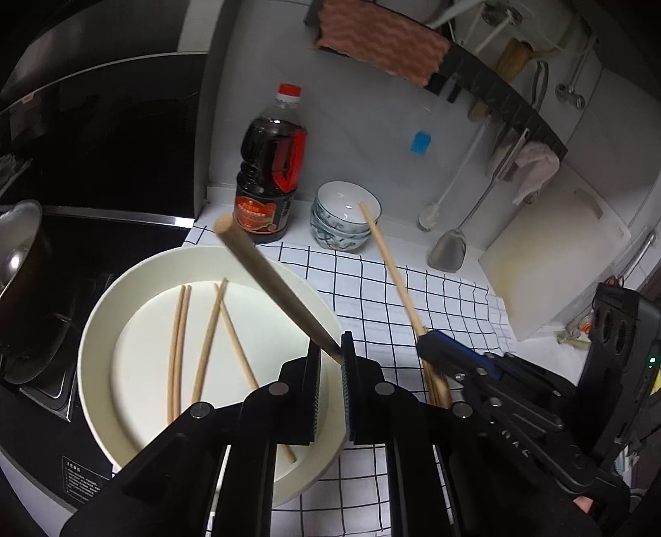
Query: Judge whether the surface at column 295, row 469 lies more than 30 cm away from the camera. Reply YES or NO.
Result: NO.
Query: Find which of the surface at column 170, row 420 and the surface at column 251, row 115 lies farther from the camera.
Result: The surface at column 251, row 115.
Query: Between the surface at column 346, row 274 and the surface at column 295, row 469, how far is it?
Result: Roughly 30.5 cm.
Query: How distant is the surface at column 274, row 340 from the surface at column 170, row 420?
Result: Roughly 15.7 cm.
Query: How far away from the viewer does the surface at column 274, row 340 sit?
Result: Roughly 29.3 cm.
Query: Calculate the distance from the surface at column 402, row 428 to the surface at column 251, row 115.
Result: Roughly 44.9 cm.
